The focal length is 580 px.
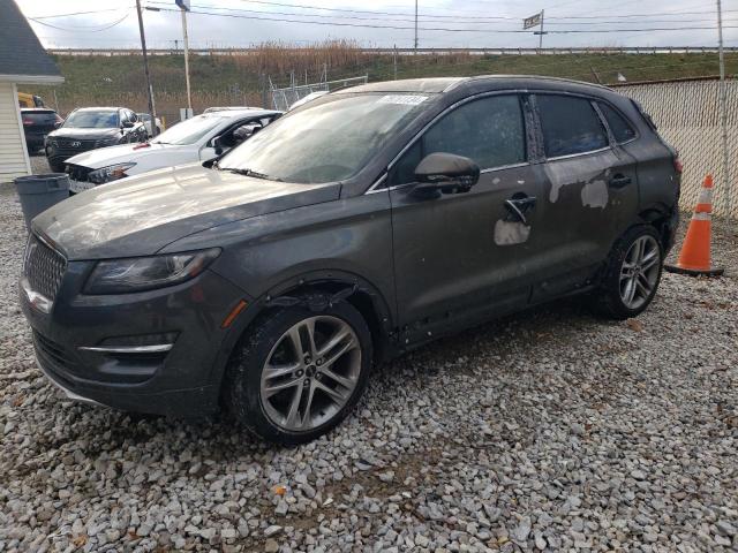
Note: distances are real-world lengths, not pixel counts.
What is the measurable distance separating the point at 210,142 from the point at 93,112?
931 centimetres

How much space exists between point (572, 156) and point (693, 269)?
2.86 m

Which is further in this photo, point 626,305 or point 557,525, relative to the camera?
point 626,305

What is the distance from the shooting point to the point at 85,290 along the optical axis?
2449 millimetres

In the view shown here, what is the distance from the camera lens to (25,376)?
3605 millimetres

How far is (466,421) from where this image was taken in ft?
10.4

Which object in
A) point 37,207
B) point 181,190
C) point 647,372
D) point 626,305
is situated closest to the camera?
point 181,190

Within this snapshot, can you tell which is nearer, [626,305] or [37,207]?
[626,305]

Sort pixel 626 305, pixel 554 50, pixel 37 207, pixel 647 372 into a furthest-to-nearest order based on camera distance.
pixel 554 50 → pixel 37 207 → pixel 626 305 → pixel 647 372

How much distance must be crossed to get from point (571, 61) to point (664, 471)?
38.9 meters

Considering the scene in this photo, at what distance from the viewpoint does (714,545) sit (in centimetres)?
236

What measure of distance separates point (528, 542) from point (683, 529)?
0.68m

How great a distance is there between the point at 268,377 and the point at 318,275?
532mm

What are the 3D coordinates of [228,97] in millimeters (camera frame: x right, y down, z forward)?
(-10247, -13114, 42344)

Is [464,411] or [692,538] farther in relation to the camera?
[464,411]

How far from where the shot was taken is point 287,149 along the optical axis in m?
3.57

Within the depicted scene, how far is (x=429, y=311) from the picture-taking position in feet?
10.7

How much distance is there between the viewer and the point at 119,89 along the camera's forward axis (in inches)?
2007

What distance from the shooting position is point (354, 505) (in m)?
2.54

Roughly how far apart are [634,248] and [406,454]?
2.65m

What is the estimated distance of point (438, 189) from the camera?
3.17 meters

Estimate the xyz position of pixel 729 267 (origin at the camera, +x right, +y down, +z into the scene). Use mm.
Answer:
(3902, -94, 6270)

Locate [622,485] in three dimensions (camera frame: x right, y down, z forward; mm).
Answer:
(1175, 972, 2688)
